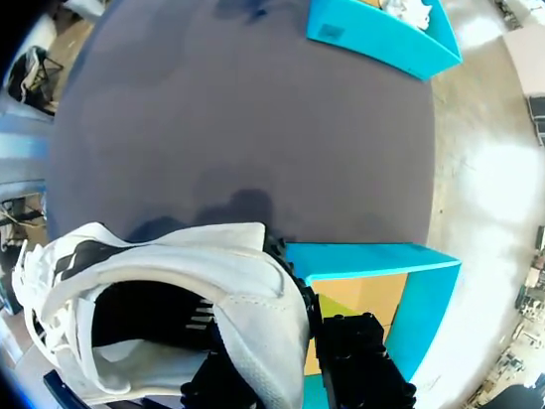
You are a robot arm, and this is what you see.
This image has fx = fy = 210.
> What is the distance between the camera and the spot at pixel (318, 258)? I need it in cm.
~27.8cm
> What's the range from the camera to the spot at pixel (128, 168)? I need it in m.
~0.319m
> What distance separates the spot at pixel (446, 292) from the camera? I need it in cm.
~26.5cm
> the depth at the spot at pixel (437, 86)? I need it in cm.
~116.6cm
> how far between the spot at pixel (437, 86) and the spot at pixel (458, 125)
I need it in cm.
~40.4cm
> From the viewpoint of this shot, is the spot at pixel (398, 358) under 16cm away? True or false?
false
